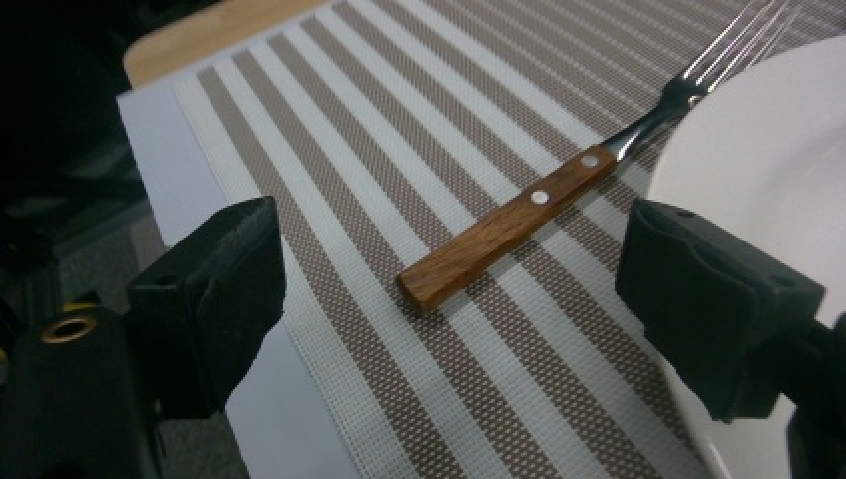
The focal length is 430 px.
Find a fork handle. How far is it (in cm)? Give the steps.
Position in the image: (455, 264)
Edges: (496, 207), (520, 242)
Span in the image = sqrt((520 - 496)^2 + (242 - 207)^2) = 42 px
Actual span ≈ 1.5 cm
Distance from the camera = focal length * actual span / span in the image = 430 * 1.5 / 42 = 15.4 cm
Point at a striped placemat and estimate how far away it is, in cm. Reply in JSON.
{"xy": [390, 114], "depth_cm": 21.0}
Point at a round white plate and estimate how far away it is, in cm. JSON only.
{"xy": [751, 170], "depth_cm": 13.4}
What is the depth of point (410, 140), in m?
0.199
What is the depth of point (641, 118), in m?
0.187
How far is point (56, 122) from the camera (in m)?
1.107
